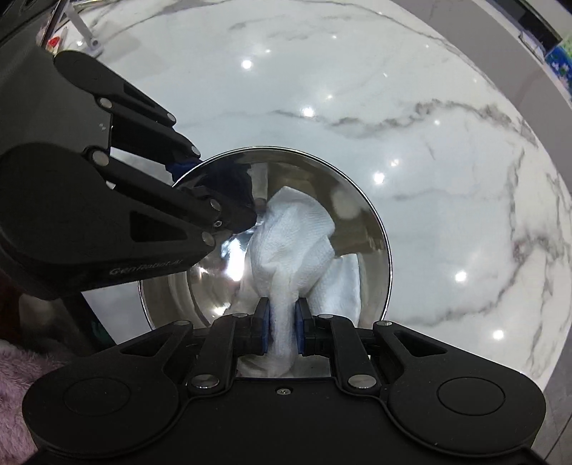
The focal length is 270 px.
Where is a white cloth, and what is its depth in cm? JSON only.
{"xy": [334, 294], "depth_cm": 14.2}
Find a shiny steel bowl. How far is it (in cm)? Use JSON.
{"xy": [277, 168], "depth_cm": 14.3}
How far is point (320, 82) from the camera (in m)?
0.242
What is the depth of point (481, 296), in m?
0.215
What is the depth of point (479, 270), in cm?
22.0
